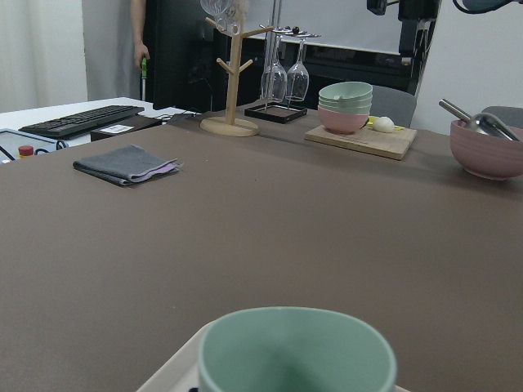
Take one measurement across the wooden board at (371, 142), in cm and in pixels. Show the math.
True span ≈ 25.4 cm
Edge pixels: (308, 140), (410, 144)
Span in the image = √((410 - 308)² + (144 - 140)²) = 102 px
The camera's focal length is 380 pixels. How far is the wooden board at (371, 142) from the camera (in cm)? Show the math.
Depth = focal length × true span / span in the image = 380 × 25.4 / 102 = 94.6 cm
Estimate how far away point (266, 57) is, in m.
1.161
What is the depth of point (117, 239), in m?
0.426
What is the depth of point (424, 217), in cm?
58.1
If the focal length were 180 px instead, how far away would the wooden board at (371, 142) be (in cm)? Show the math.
Depth = focal length × true span / span in the image = 180 × 25.4 / 102 = 44.8 cm
